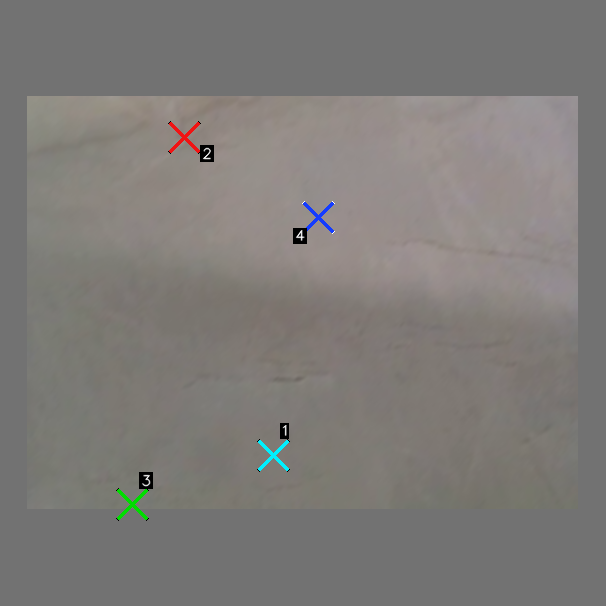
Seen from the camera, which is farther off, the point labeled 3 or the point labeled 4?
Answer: point labeled 4
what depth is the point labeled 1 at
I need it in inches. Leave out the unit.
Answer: 7.3
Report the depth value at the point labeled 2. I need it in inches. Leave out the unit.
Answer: 7.8
